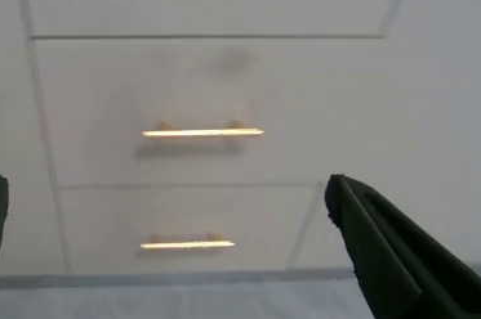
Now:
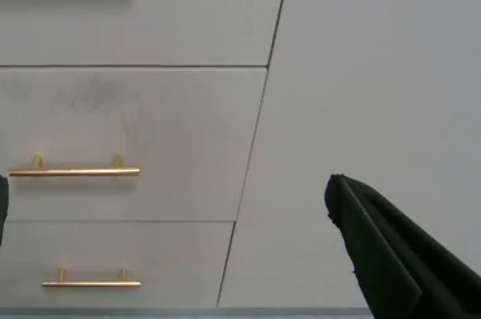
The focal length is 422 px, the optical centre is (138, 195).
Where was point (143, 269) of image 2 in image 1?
[235, 230]
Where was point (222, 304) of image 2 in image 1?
[299, 264]
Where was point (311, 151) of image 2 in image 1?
[402, 111]
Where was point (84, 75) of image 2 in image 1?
[225, 45]
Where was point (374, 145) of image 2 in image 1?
[455, 105]
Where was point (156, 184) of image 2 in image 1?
[264, 146]
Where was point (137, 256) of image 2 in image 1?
[231, 217]
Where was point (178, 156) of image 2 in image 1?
[288, 118]
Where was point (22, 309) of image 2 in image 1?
[109, 277]
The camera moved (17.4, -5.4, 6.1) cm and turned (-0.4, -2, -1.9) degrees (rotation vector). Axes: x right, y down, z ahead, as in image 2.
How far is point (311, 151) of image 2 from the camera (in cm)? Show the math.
In image 1: (402, 111)
Lens distortion: small
Without the rotation = (402, 111) rotated by (0.4, 2, 1.9) degrees = (426, 115)
Disparity in x = 426 − 311 = 115 px
Pixels from centre = 426 − 138 = 288 px
Depth = (focal length × move right − pixels from centre × move ahead) / disparity = (422 × 17.4 − 288 × 6.1) / 115 = (7342.8 − 1756.8) / 115 = 5586 / 115 = 48.6 cm
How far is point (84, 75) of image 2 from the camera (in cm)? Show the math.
In image 1: (225, 45)
Lens distortion: small
Without the rotation = (225, 45) rotated by (0.4, 2, 1.9) degrees = (246, 44)
Disparity in x = 246 − 84 = 162 px
Pixels from centre = 246 − 138 = 108 px
Depth = (focal length × move right − pixels from centre × move ahead) / disparity = (422 × 17.4 − 108 × 6.1) / 162 = (7342.8 − 658.8) / 162 = 6684 / 162 = 41.3 cm
